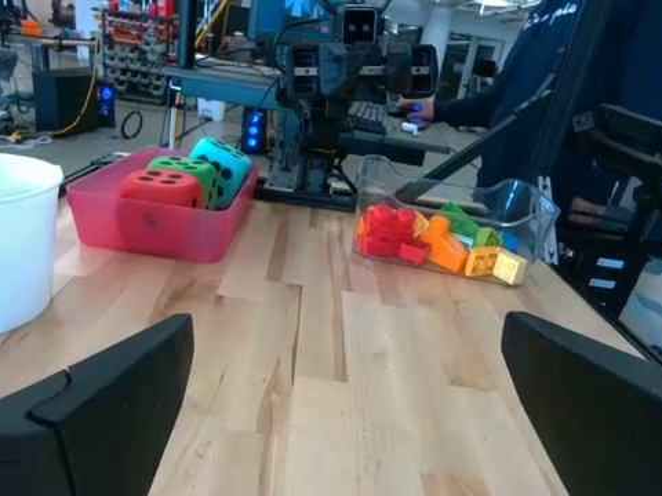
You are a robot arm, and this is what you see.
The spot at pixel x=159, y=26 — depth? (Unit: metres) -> 4.306m
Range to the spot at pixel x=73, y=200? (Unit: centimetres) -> 47.7cm
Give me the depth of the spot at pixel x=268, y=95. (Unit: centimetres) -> 114.8cm
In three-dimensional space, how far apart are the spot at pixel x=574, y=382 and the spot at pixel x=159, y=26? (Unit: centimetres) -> 506.6cm
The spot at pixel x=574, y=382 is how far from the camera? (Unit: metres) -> 0.084m
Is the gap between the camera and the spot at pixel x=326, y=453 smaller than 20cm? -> No
